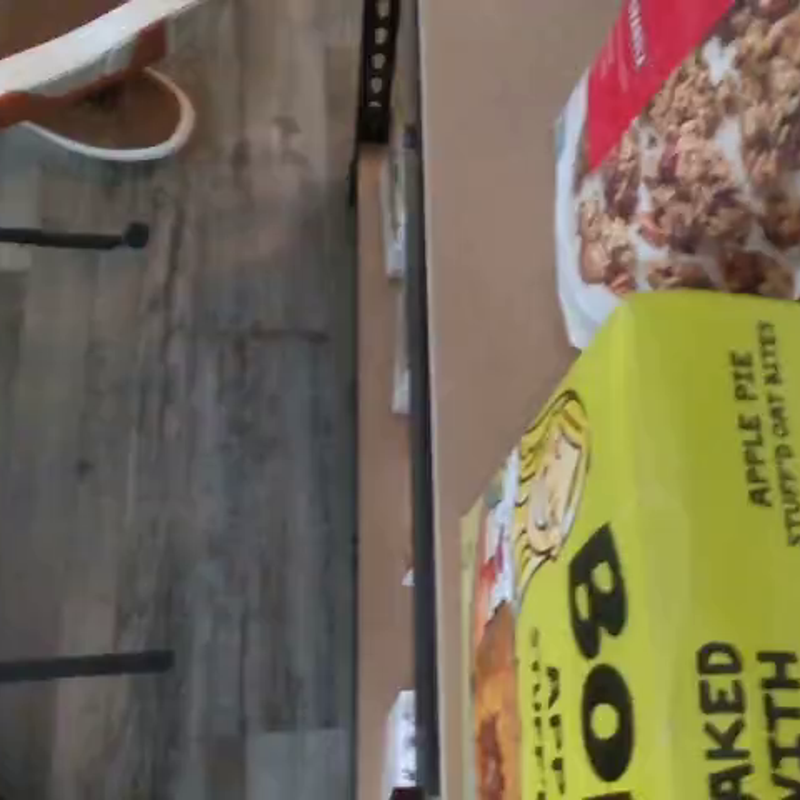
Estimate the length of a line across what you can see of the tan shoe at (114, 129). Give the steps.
Physical span: about 14.6 cm
Edges: (68, 149), (189, 99)
Apparent span = sqrt((189 - 68)^2 + (149 - 99)^2) = 131 px
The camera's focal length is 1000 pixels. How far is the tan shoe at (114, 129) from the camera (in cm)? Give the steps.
Depth = focal length * physical span / apparent span = 1000 * 14.6 / 131 = 111.5 cm
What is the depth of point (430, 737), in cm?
31.1
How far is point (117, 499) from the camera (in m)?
1.026
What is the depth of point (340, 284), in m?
1.166
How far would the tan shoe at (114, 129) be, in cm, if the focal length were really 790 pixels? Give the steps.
Depth = focal length * physical span / apparent span = 790 * 14.6 / 131 = 88.0 cm
